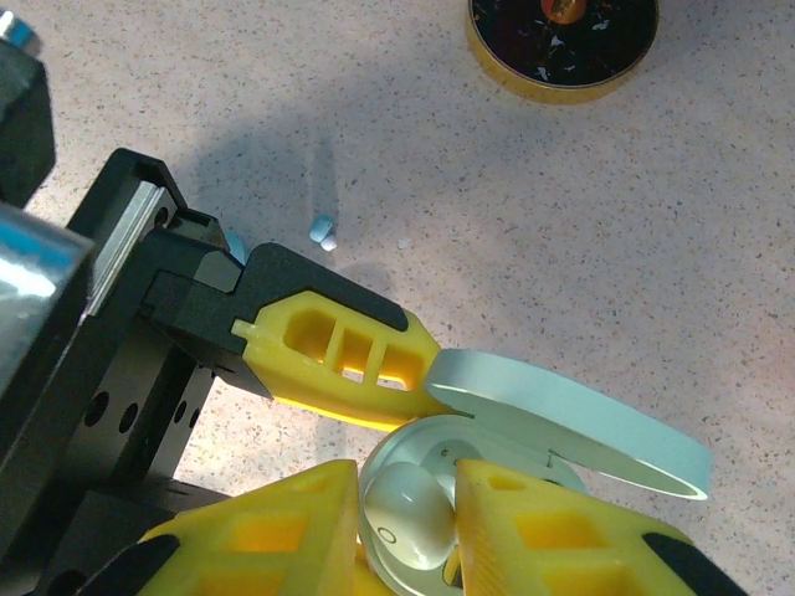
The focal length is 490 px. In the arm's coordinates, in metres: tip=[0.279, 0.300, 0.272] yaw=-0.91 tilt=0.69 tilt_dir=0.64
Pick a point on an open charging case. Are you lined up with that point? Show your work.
Open charging case: at (572, 428)
Going straight down, the gripper lands at: (406, 483)
Offset right in the picture ≈ 0.027 m
Offset up in the picture ≈ 0.010 m
Picture right, in the arm's axes = (cos(yaw), sin(yaw)) = (cos(-0.91), sin(-0.91)) = (0.614, -0.790)
Picture up, in the arm's axes = (-sin(yaw), cos(yaw)) = (0.790, 0.614)
Move = offset right × picture right + offset up × picture up = 0.027 × (0.614, -0.790) + 0.010 × (0.790, 0.614) = (0.024, -0.015) m
Target = tip + move = (0.279, 0.300) + (0.024, -0.015) = (0.303, 0.285) m
Distance to move = √(0.024² + (-0.015)²) = 0.028 m
Lined up (within 0.02 m)? 0.028 ≥ 0.02, so no
